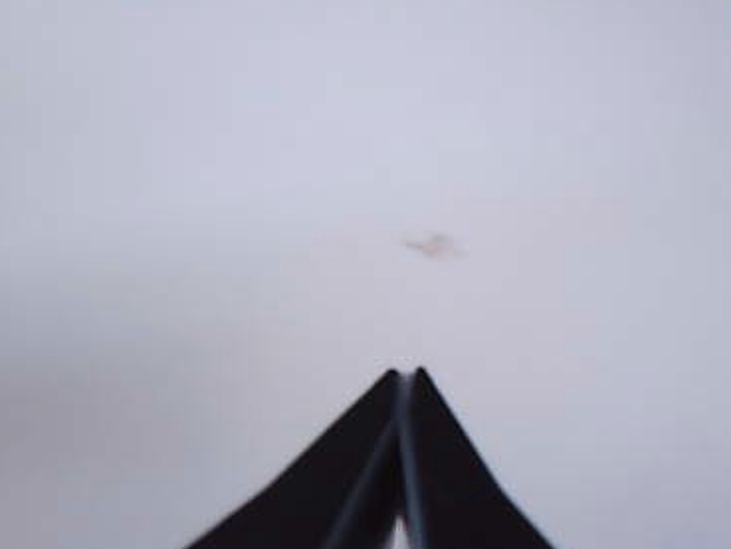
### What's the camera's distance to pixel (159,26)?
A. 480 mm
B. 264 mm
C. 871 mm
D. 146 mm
A

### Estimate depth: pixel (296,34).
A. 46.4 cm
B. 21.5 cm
A

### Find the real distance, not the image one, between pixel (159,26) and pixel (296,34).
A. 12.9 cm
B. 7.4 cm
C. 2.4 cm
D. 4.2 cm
B

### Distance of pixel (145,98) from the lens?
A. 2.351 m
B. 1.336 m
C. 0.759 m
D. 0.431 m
D

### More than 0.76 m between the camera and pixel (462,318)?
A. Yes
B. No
B

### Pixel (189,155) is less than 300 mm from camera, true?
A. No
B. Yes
A

